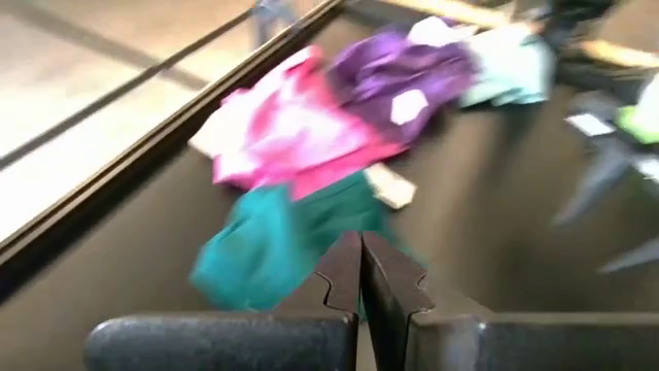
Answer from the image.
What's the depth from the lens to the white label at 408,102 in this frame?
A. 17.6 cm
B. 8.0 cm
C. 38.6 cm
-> C
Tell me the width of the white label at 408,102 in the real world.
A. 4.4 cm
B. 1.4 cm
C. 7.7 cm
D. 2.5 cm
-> A
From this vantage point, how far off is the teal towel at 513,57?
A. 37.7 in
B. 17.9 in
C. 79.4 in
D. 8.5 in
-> B
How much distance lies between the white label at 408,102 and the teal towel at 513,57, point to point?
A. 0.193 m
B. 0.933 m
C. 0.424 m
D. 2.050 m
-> A
